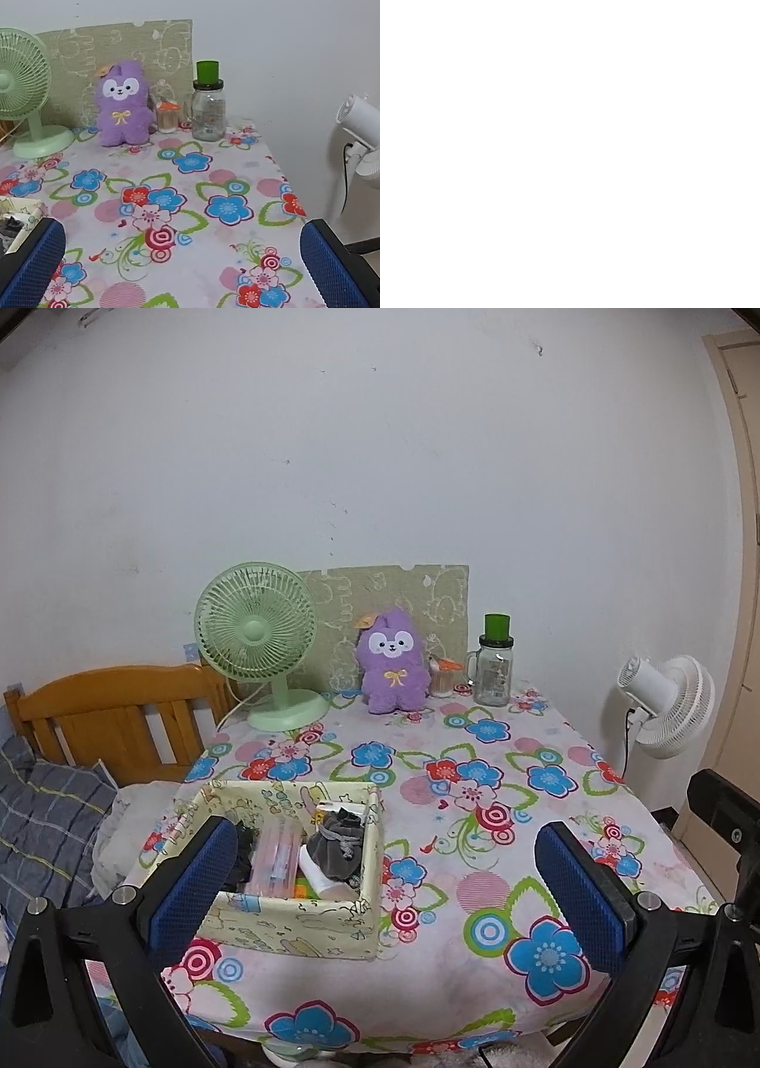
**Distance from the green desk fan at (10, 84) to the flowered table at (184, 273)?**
50.8 centimetres.

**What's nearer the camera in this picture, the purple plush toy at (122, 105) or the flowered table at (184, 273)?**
The flowered table.

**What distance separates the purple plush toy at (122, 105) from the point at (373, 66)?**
76.7 centimetres.

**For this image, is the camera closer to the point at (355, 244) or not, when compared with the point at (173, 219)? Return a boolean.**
False

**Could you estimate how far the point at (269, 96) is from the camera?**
84.7 centimetres.

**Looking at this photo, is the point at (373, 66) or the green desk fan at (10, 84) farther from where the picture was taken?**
The point at (373, 66).

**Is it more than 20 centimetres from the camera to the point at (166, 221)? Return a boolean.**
True

